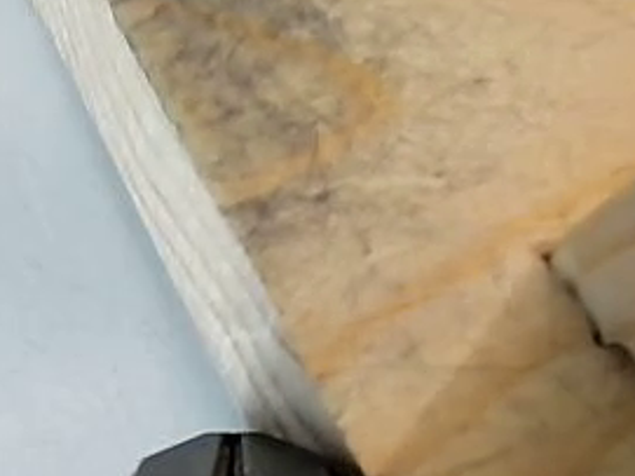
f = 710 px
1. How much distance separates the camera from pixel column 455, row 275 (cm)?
Roughly 9 centimetres.
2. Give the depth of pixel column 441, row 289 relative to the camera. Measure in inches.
Roughly 4 inches.
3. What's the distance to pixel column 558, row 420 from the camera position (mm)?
Roughly 83 millimetres.
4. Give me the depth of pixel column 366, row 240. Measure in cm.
Roughly 9 centimetres.
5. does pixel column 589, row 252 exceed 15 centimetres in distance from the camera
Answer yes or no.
No.
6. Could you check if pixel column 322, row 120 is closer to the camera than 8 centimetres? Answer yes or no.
No.
